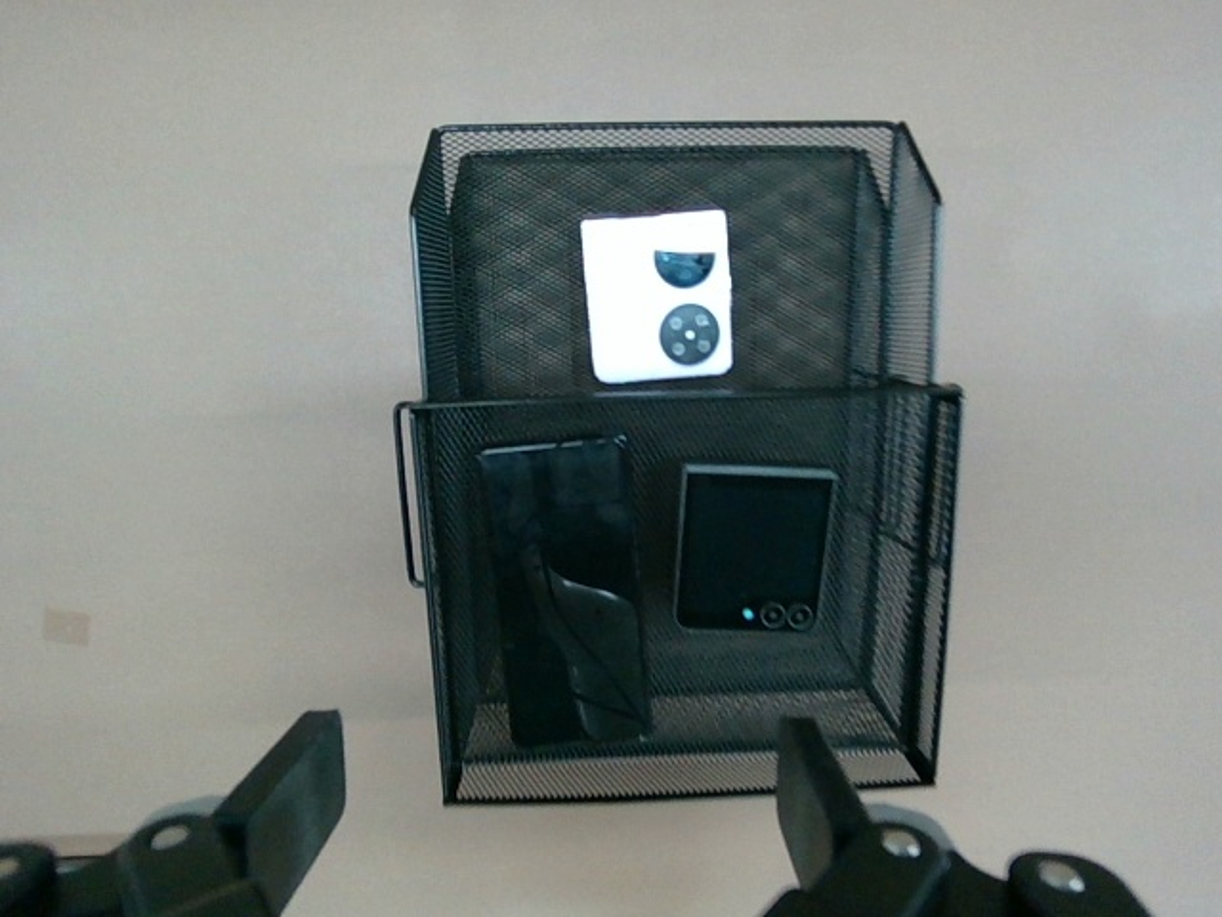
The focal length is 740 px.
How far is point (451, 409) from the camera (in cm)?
34.0
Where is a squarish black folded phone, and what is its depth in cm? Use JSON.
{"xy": [755, 549], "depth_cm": 35.7}
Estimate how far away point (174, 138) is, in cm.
44.0
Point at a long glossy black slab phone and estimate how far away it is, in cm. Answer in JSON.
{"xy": [564, 589], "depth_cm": 36.0}
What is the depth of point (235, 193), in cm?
44.8
